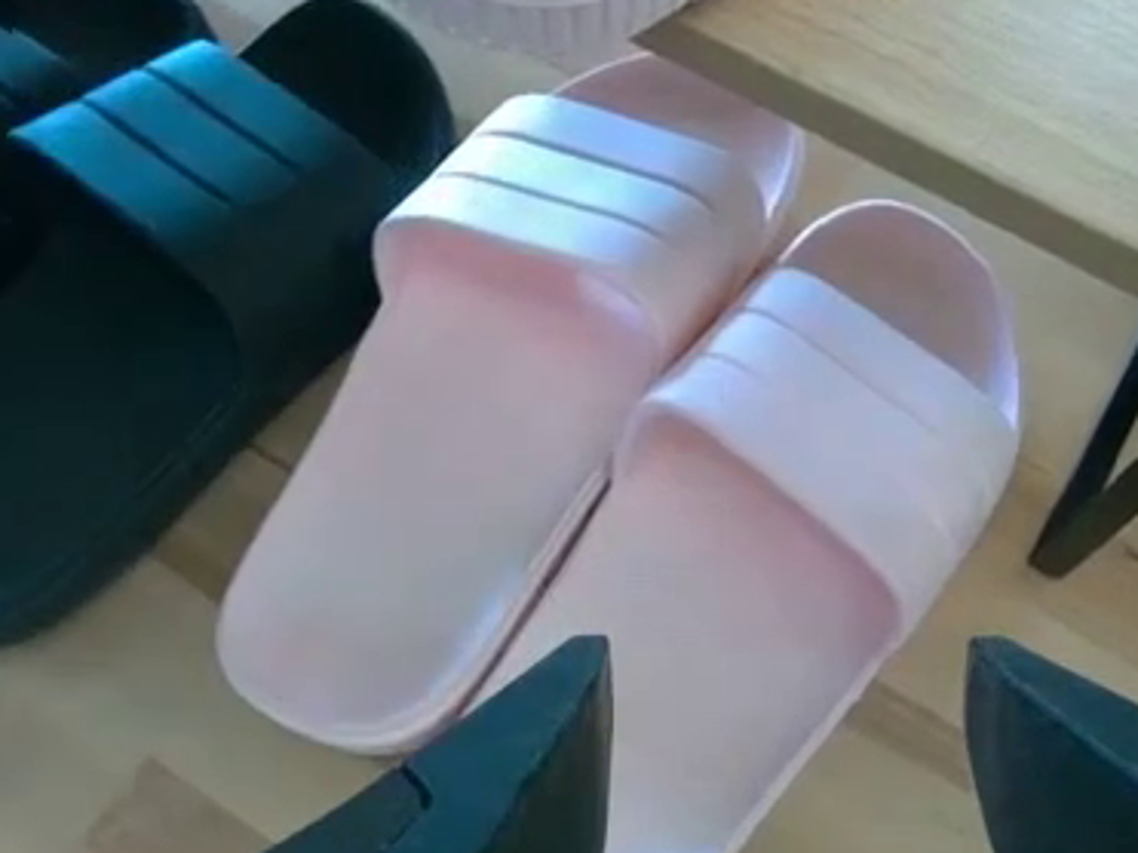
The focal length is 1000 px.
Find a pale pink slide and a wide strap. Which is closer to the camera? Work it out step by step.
Pale pink slide: at (550, 7), depth ≈ 17.0 cm
Wide strap: at (869, 434), depth ≈ 26.4 cm
Depths: 17.0 < 26.4
Closer to the camera: pale pink slide
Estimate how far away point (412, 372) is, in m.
0.295
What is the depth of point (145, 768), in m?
0.284
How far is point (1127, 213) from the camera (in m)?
0.179
